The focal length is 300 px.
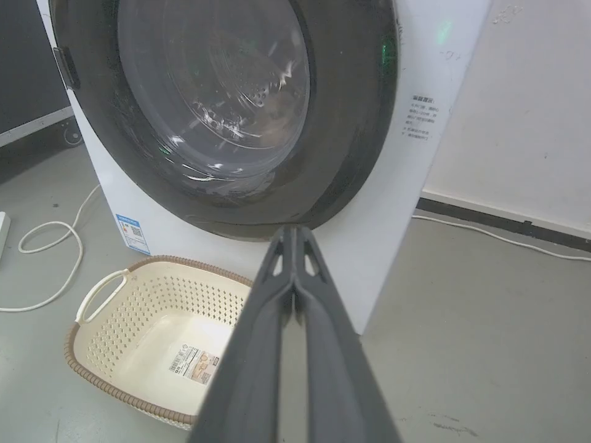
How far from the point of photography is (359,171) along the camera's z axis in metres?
0.34

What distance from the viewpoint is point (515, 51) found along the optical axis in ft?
2.24

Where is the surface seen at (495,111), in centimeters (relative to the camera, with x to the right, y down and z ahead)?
(50.9, -28.0, 76.4)

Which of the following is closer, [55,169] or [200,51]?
[200,51]

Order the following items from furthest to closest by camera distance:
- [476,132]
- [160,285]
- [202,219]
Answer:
[476,132] > [160,285] > [202,219]

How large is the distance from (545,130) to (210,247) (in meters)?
0.86

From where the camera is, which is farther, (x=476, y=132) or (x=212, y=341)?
(x=476, y=132)

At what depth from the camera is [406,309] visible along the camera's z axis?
706 mm

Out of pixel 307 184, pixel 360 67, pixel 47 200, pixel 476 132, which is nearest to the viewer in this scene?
pixel 360 67

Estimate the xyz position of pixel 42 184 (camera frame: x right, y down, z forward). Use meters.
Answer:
(-0.886, -0.128, 1.003)

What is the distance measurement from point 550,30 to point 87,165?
1.45 metres

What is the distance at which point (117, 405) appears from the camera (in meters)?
0.51

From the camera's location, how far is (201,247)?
2.060 feet

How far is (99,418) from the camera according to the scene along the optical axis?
19.28 inches

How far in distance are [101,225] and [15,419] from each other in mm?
511

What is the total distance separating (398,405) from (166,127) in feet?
2.10

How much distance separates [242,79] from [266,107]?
5.1 cm

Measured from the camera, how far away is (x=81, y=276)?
28.02 inches

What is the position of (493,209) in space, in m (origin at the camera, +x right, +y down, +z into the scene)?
(0.589, -0.036, 0.904)

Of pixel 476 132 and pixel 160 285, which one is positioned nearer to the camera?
pixel 160 285

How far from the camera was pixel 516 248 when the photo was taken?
34.76 inches

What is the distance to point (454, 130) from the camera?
824mm

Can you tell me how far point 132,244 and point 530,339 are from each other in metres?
0.95
